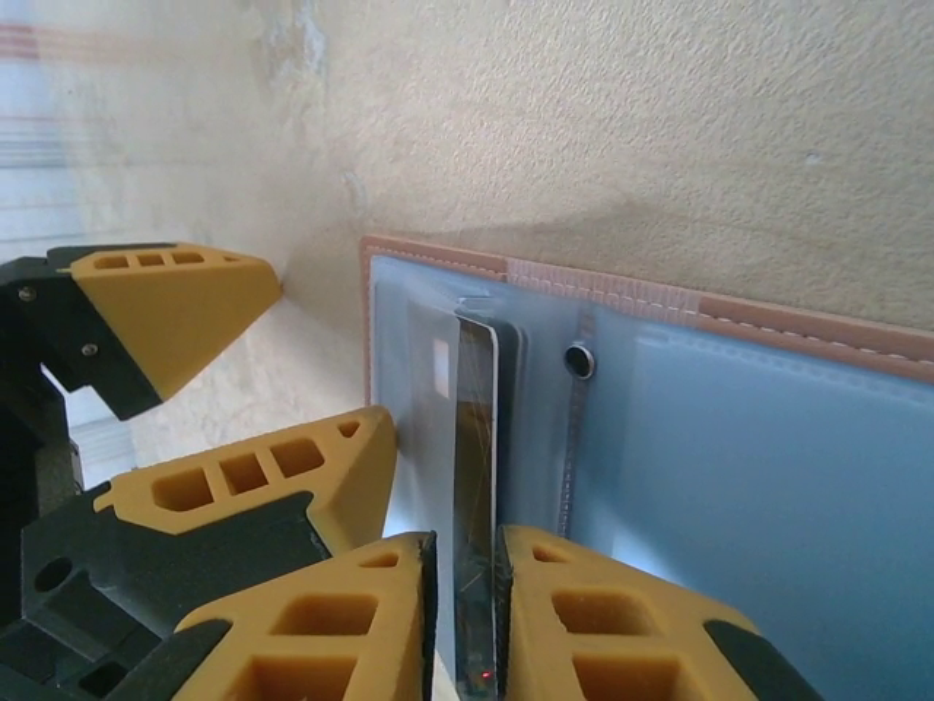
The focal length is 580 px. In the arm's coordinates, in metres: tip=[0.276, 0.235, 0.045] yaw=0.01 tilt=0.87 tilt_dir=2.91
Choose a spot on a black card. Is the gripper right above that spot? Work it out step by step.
Black card: at (477, 424)
Spot straight below the gripper: (592, 487)
Error right in the picture ≈ -0.019 m
Error up in the picture ≈ 0.011 m
Picture right, in the arm's axes = (cos(yaw), sin(yaw)) = (cos(0.01), sin(0.01)) = (1.000, 0.010)
Picture up, in the arm's axes = (-sin(yaw), cos(yaw)) = (-0.010, 1.000)
Move = error right * picture right + error up * picture up = -0.019 * (1.000, 0.010) + 0.011 * (-0.010, 1.000) = (-0.019, 0.011) m
New position = tip + move = (0.276, 0.235) + (-0.019, 0.011) = (0.257, 0.246) m
Length of the move = sqrt((-0.019)^2 + 0.011^2) = 0.022 m
Lined up (within 0.02 m)? 0.022 >= 0.02, so no
